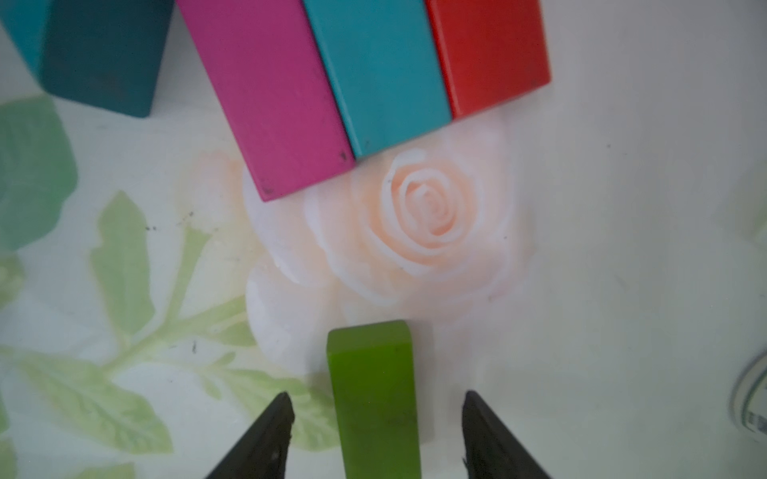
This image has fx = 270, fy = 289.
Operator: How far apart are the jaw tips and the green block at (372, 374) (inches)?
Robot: Approx. 0.4 in
